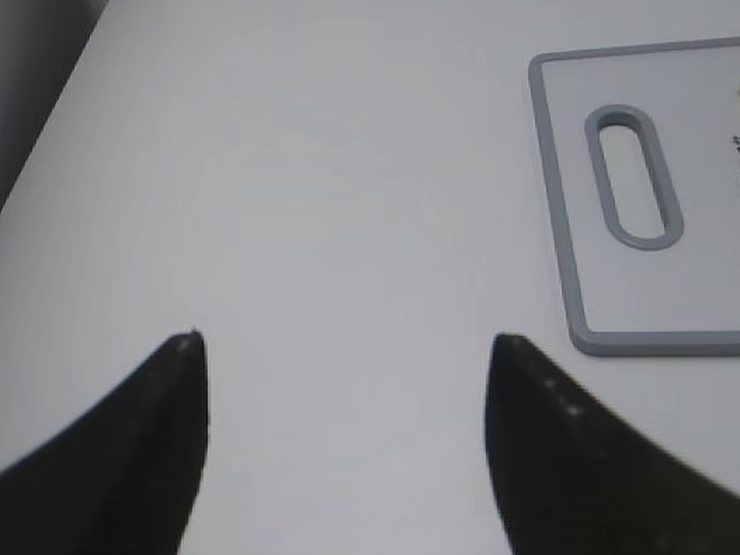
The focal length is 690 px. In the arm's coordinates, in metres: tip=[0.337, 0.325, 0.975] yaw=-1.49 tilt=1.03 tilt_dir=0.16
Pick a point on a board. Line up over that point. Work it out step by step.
Board: pixel (555, 167)
Where the gripper would land: below the picture
Offset right in the picture ≈ 0.106 m
Offset up in the picture ≈ 0.234 m
Picture right, in the arm's axes = (cos(yaw), sin(yaw)) = (cos(-1.49), sin(-1.49)) = (0.081, -0.997)
Picture up, in the arm's axes = (-sin(yaw), cos(yaw)) = (0.997, 0.081)
Move = offset right × picture right + offset up × picture up = 0.106 × (0.081, -0.997) + 0.234 × (0.997, 0.081) = (0.242, -0.087) m
Goal = tip + move = (0.337, 0.325) + (0.242, -0.087) = (0.579, 0.238) m
Length of the move = √(0.242² + (-0.087)²) = 0.257 m
Already lined up (within 0.02 m)? 0.257 ≥ 0.02, so no
